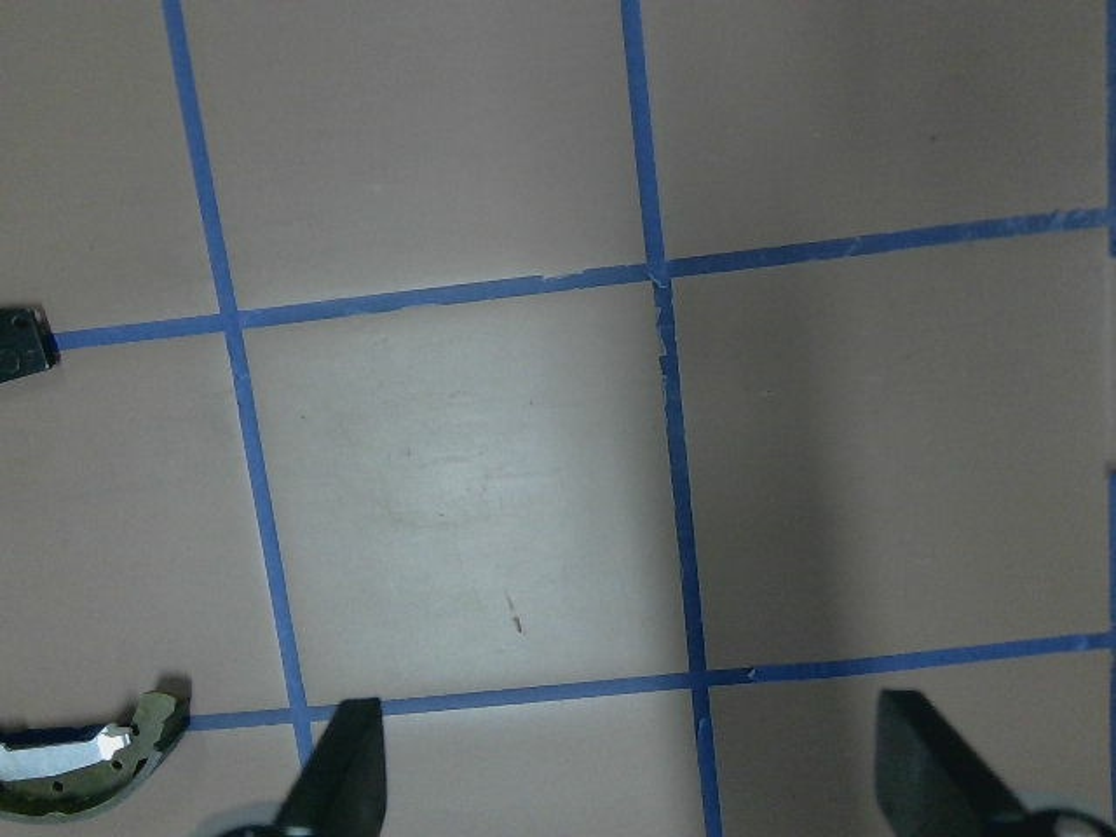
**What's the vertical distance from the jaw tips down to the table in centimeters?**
29.9

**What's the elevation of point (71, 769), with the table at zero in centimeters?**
2.7

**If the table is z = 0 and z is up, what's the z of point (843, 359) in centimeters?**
0.0

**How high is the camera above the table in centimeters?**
44.7

